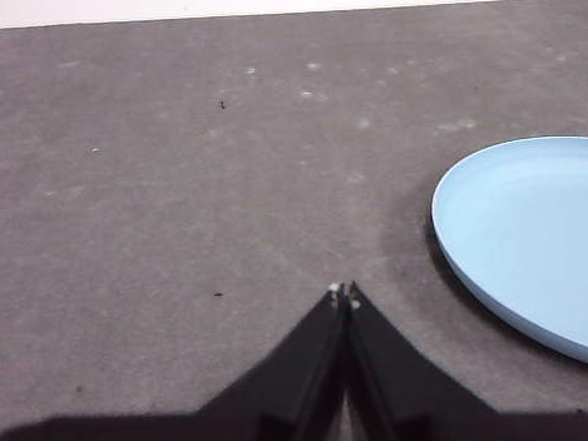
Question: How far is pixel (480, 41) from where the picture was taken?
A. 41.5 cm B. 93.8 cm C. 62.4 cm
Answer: C

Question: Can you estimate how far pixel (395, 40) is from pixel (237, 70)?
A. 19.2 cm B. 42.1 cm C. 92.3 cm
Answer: A

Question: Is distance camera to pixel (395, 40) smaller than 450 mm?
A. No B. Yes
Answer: A

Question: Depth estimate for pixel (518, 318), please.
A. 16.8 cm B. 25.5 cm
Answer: B

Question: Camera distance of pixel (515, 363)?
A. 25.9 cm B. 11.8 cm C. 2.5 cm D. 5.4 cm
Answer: A

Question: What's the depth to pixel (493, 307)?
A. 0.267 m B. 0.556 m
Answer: A

